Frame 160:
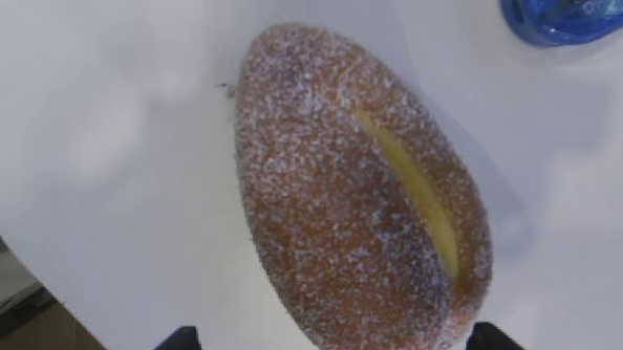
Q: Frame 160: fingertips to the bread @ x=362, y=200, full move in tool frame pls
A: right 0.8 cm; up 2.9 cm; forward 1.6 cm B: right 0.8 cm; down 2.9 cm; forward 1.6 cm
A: A
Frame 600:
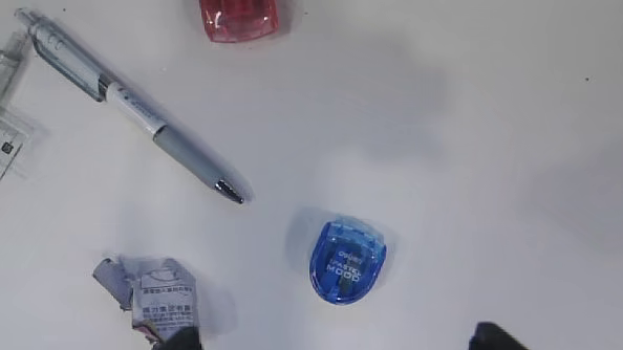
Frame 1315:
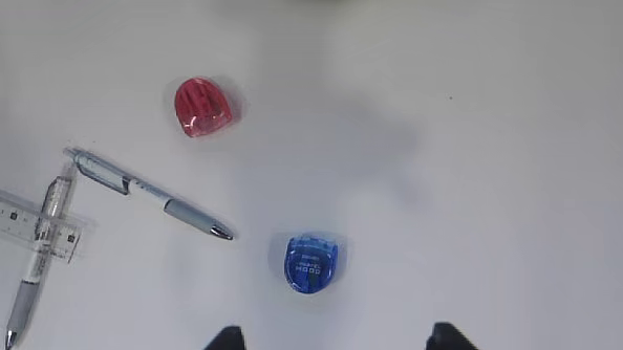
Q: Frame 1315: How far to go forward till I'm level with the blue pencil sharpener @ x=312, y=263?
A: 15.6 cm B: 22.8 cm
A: B
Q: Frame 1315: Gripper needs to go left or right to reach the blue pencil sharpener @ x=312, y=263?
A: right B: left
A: B
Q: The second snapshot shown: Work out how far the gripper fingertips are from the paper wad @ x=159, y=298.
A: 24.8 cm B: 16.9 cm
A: B
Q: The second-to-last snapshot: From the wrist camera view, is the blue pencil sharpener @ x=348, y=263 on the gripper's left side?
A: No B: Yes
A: A
